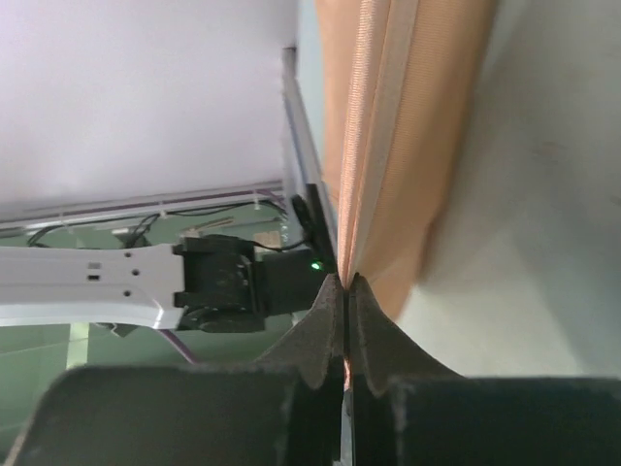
How far is the napkin at (x=403, y=146) from where the picture was taken?
Options: 21.1cm | 4.5cm | 12.6cm | 7.6cm
Answer:
12.6cm
Hey, which is nearer the camera, point (x=430, y=391) or point (x=82, y=65)?
Options: point (x=82, y=65) | point (x=430, y=391)
Answer:
point (x=430, y=391)
Work out which of point (x=291, y=282) and point (x=445, y=158) is closer to the camera.
Options: point (x=291, y=282) | point (x=445, y=158)
Answer:
point (x=445, y=158)
In terms of distance from the camera, by what margin does point (x=65, y=50) exceed point (x=330, y=331)?
Options: 19.4cm | 89.1cm | 41.6cm | 9.1cm
Answer:
41.6cm
